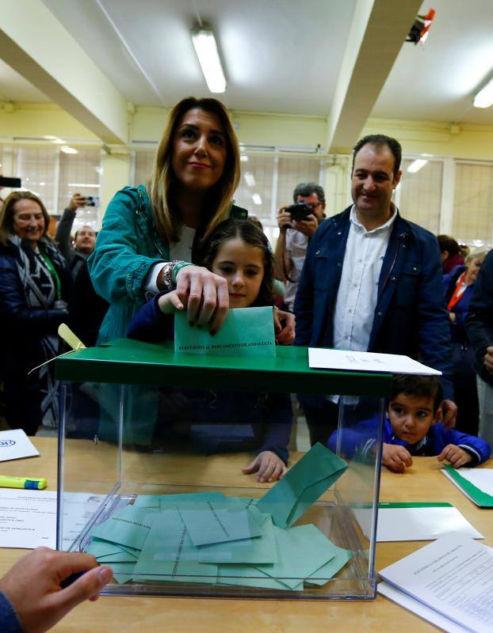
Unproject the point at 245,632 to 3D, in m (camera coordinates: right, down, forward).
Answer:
(0.00, 0.35, 0.53)

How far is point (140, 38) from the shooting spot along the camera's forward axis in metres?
4.28

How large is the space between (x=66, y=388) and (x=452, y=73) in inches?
204

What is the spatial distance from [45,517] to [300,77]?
5.09 meters

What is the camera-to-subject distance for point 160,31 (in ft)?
13.6

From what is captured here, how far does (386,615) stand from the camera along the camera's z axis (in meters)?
0.58

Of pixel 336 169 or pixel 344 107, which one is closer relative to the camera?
pixel 344 107

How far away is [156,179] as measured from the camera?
46.1 inches

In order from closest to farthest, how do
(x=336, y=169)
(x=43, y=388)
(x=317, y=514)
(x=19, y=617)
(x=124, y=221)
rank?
(x=19, y=617)
(x=317, y=514)
(x=124, y=221)
(x=43, y=388)
(x=336, y=169)

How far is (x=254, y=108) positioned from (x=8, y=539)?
6.01 m

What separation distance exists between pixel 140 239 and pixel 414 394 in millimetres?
850

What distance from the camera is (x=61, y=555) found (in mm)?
509

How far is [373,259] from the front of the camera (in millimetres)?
1704

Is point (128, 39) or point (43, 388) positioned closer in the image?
point (43, 388)

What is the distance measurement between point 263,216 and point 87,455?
19.3 ft

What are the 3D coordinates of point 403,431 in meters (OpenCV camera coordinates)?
(0.44, 0.32, 1.32)

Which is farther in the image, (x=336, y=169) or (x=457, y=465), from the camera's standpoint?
(x=336, y=169)

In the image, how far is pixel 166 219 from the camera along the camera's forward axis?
3.73ft

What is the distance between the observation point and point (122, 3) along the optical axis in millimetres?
3727

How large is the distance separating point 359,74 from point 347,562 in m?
3.75

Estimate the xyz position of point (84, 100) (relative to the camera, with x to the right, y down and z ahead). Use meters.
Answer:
(-1.59, -2.12, 4.67)

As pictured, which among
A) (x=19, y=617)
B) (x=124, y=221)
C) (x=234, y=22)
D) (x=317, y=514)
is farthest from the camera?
(x=234, y=22)

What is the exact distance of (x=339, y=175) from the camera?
19.8ft
